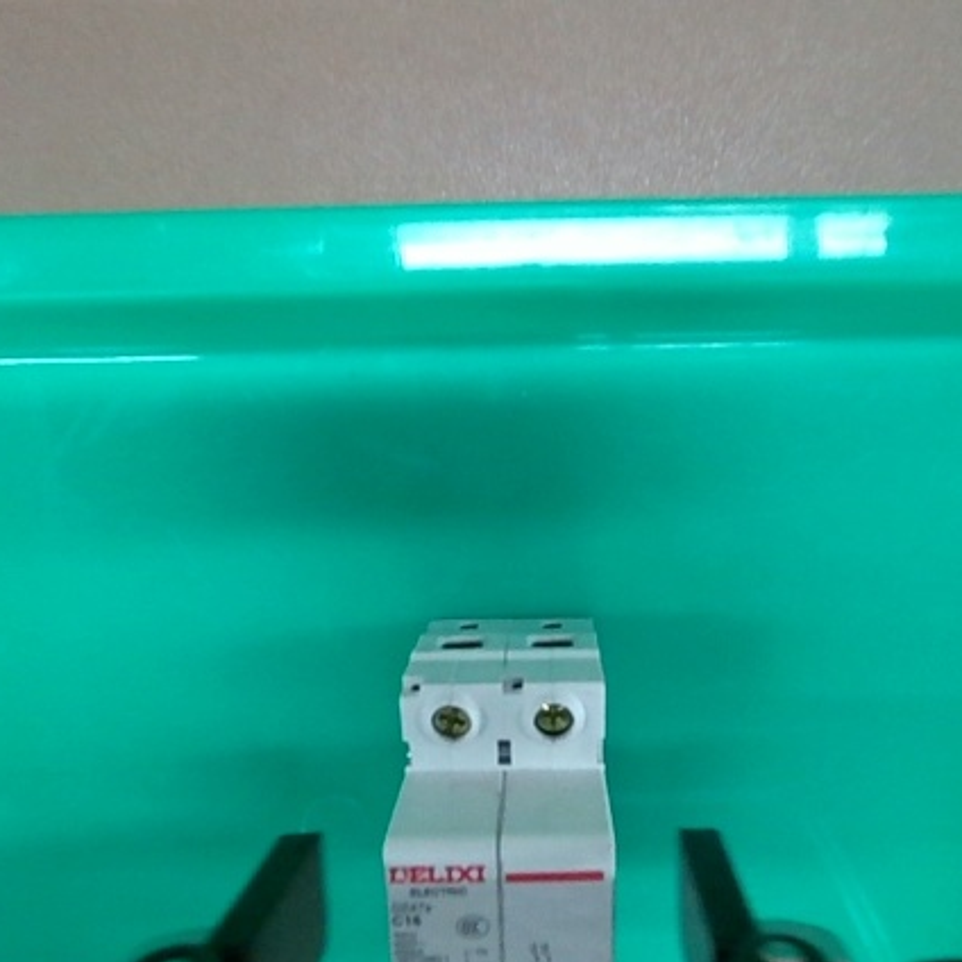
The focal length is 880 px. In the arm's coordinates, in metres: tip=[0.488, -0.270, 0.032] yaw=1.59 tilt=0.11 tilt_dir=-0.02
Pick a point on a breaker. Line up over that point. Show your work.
Breaker: pixel (498, 840)
Going straight down, the gripper lands at: (498, 867)
Offset right in the picture: about 0.002 m
Offset up in the picture: about 0.020 m
Picture right, in the arm's axes = (cos(yaw), sin(yaw)) = (cos(1.59), sin(1.59)) = (-0.019, 1.000)
Picture up, in the arm's axes = (-sin(yaw), cos(yaw)) = (-1.000, -0.019)
Move = offset right * picture right + offset up * picture up = 0.002 * (-0.019, 1.000) + 0.020 * (-1.000, -0.019) = (-0.020, 0.002) m
New position = tip + move = (0.488, -0.270) + (-0.020, 0.002) = (0.468, -0.268) m
Distance to move = sqrt((-0.020)^2 + 0.002^2) = 0.02010 m
Already lined up (within 0.02 m)? 0.02010 >= 0.02, so no
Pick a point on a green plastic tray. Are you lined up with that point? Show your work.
Green plastic tray: pixel (897, 486)
Going straight down, the gripper lands at: (498, 867)
Offset right in the picture: about 0.083 m
Offset up in the picture: about 0.065 m
Picture right, in the arm's axes = (cos(yaw), sin(yaw)) = (cos(1.59), sin(1.59)) = (-0.019, 1.000)
Picture up, in the arm's axes = (-sin(yaw), cos(yaw)) = (-1.000, -0.019)
Move = offset right * picture right + offset up * picture up = 0.083 * (-0.019, 1.000) + 0.065 * (-1.000, -0.019) = (-0.067, 0.082) m
New position = tip + move = (0.488, -0.270) + (-0.067, 0.082) = (0.421, -0.188) m
Distance to move = sqrt((-0.067)^2 + 0.082^2) = 0.106 m
Lined up (within 0.02 m)? 0.106 >= 0.02, so no
